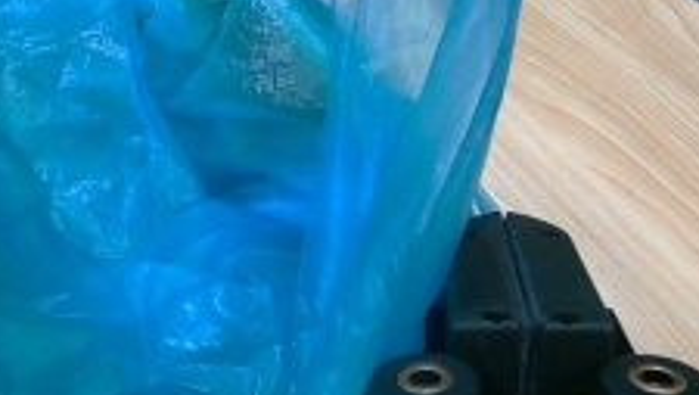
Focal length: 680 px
which nearer point (669, 172) vs point (476, 247): point (476, 247)
point (691, 138) to point (669, 172) straight line (inches): 1.1
viewer distance to point (647, 303) (inches): 11.8
more remote of point (601, 122) and point (650, 293): point (601, 122)
point (501, 153) z-depth (inches): 13.9
point (691, 138) camera range (inches): 13.8
point (647, 303) to point (601, 122) dist (inches): 4.3
